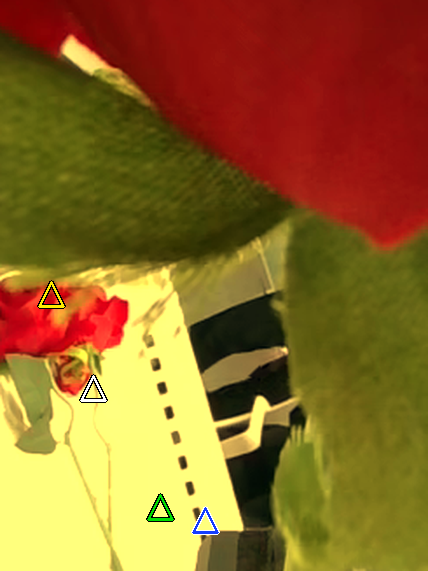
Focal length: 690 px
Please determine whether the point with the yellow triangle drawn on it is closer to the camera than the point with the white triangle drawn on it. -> yep
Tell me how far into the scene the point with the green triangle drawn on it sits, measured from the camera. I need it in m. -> The camera sees the point with the green triangle drawn on it at a depth of 0.725 m.
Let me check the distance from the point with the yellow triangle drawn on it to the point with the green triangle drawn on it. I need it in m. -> The actual distance between the point with the yellow triangle drawn on it and the point with the green triangle drawn on it is close to 0.266 m.
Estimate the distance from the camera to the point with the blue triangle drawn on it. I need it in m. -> Seen from the camera, the point with the blue triangle drawn on it lies at a depth of 0.740 m.
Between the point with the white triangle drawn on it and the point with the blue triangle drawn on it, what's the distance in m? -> Measured in 3D, the distance from the point with the white triangle drawn on it to the point with the blue triangle drawn on it is 0.179 m.
